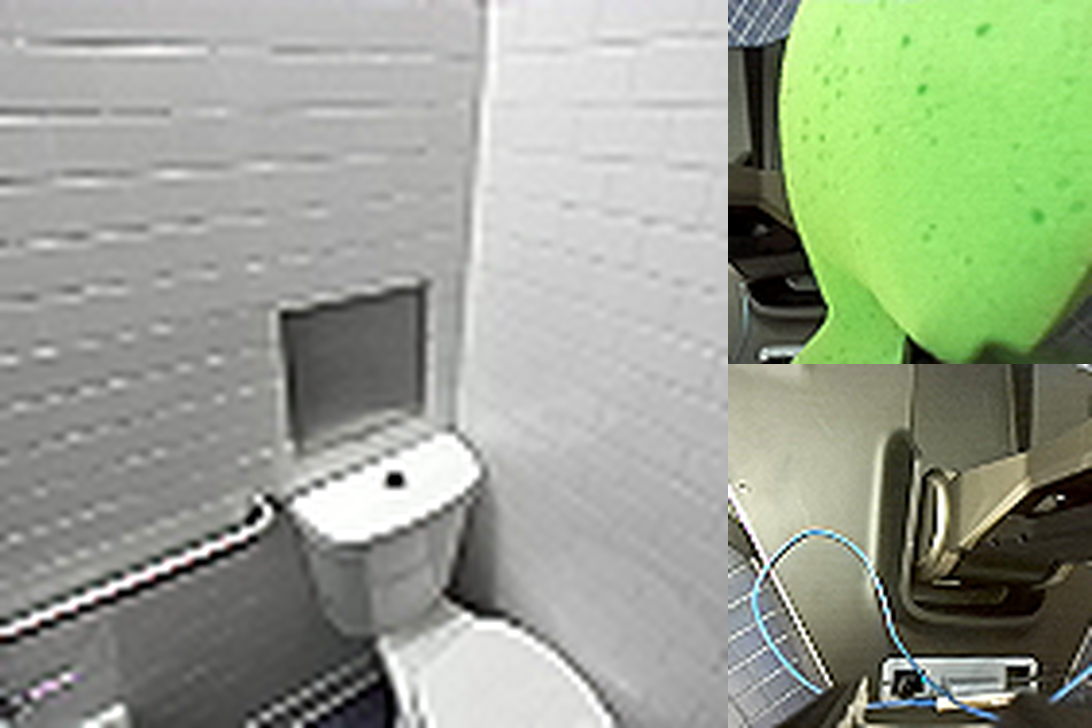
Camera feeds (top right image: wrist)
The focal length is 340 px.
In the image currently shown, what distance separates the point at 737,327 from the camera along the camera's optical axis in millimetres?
469

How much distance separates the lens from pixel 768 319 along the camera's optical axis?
452 mm

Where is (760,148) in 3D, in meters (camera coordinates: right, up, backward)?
(-0.232, 0.051, -0.511)

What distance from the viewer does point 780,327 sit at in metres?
0.446

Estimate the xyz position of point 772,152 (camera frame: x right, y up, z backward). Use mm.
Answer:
(-214, 45, -512)

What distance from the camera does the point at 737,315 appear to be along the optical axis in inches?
18.50

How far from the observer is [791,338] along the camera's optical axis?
1.451ft

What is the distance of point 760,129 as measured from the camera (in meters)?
0.517

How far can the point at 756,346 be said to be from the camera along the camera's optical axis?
45.8cm

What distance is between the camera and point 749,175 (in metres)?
0.251

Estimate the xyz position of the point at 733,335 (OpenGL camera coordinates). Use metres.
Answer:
(-0.256, -0.223, -0.470)

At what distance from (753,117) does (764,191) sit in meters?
0.301

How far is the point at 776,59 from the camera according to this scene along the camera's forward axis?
543mm
